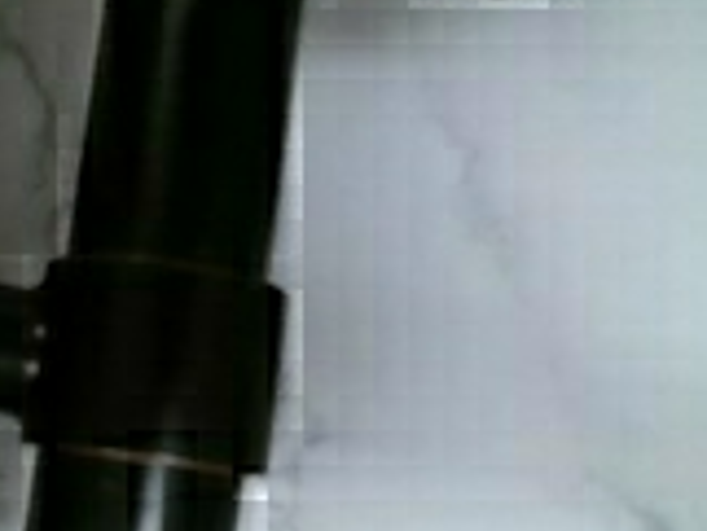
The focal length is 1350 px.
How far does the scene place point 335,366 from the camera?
0.221m

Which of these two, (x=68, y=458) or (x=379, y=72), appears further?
(x=379, y=72)

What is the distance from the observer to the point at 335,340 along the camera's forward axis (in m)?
0.222

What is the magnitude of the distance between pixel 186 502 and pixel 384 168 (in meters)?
0.115

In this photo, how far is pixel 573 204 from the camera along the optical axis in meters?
0.232

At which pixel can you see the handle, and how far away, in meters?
[155,370], 0.121 meters

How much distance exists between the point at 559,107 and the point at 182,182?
12.1cm

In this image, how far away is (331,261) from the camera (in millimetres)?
223

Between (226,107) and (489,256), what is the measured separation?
107 millimetres

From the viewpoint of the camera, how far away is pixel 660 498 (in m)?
0.226

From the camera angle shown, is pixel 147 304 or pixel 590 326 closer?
pixel 147 304

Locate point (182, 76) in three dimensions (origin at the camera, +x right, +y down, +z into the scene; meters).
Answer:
(-0.016, -0.018, 0.126)

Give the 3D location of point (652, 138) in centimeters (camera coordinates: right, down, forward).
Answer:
(5.0, -2.1, 23.6)

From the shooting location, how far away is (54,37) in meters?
0.222

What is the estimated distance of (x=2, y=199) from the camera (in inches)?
8.53

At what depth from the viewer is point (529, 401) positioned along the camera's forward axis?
0.225m
